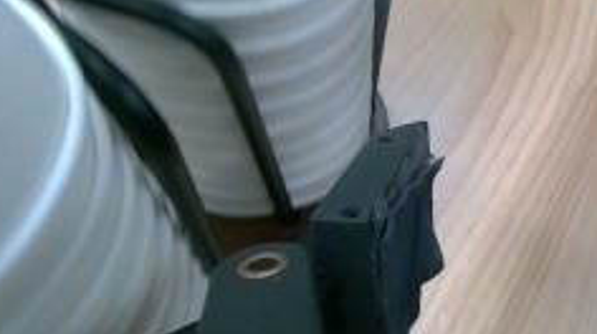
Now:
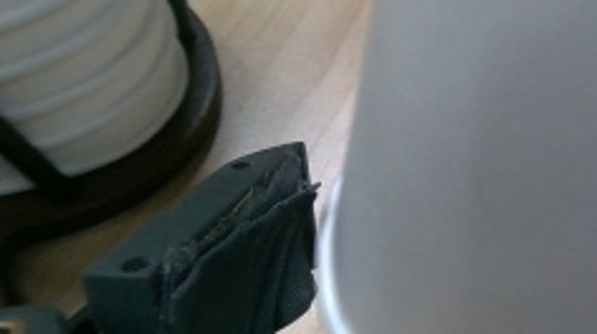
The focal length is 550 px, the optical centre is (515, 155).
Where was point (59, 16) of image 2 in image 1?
[329, 115]
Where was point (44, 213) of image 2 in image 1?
[276, 231]
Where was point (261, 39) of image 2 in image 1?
[416, 105]
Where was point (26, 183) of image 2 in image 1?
[270, 209]
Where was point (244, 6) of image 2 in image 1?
[405, 77]
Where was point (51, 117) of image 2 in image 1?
[302, 173]
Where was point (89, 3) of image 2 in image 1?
[343, 105]
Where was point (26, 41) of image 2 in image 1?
[310, 131]
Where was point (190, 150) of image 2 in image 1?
hidden
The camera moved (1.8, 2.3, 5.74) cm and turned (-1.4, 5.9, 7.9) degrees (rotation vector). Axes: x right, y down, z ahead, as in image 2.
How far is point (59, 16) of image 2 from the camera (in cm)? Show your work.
Same point in image 1: (329, 115)
Lens distortion: too large to triangulate
Depth ≈ 12.1 cm
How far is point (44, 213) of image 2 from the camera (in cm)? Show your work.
Same point in image 1: (276, 231)
Lens distortion: too large to triangulate
Depth ≈ 15.0 cm
